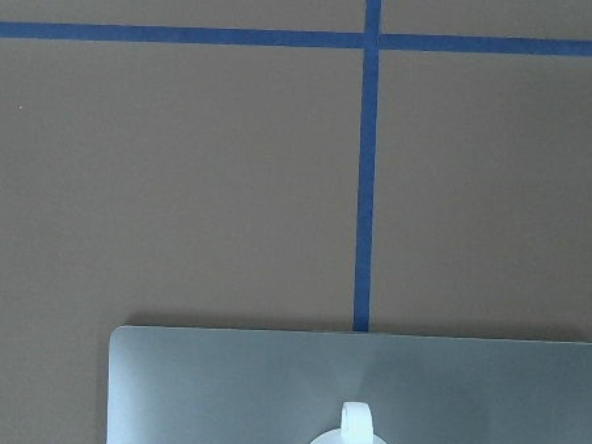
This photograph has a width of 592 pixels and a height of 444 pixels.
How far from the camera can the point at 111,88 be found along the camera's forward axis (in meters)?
0.380

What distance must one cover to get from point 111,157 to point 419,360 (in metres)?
0.229

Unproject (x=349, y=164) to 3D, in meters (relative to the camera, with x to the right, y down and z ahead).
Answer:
(0.033, -0.036, 0.382)

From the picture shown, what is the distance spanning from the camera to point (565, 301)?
15.14 inches

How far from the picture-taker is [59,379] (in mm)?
381

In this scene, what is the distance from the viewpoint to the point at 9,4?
379 mm

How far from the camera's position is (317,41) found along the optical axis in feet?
1.248

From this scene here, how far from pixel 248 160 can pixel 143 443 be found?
186 mm

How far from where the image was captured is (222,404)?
14.65 inches

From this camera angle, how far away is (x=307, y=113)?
381 mm

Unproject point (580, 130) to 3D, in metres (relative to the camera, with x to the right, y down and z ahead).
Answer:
(0.176, -0.057, 0.383)

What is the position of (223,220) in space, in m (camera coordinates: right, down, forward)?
(-0.046, -0.001, 0.382)

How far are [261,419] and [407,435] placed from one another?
0.294 feet

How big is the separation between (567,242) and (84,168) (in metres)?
0.306

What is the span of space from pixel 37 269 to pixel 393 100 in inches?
9.80

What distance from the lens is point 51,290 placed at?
381mm

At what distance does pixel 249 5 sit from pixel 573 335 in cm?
28.8

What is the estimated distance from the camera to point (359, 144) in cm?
38.2
